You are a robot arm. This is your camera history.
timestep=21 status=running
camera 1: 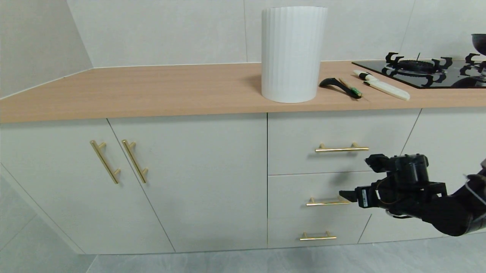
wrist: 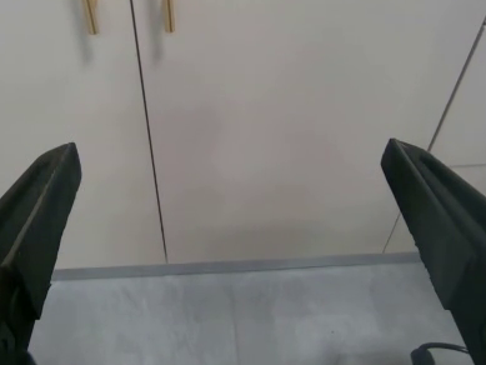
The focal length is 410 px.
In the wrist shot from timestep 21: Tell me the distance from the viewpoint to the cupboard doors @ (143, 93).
0.487 m
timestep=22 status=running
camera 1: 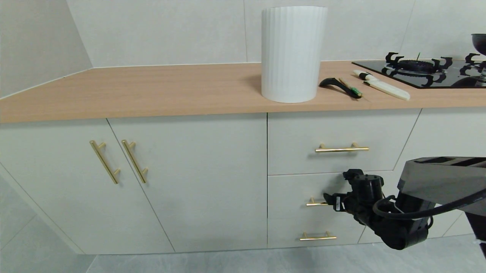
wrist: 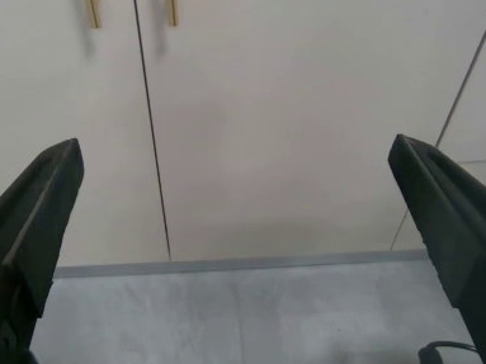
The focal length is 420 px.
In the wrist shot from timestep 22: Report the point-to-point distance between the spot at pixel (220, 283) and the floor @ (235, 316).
0.074 m
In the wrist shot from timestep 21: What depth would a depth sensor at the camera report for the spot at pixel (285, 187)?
0.634 m
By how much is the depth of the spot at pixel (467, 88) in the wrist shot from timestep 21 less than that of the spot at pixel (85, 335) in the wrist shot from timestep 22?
0.163 m
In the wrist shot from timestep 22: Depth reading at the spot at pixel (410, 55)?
0.505 m
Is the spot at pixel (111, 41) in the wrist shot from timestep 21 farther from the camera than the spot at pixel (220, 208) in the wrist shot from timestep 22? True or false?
false
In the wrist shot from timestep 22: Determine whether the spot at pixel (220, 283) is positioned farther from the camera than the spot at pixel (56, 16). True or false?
true
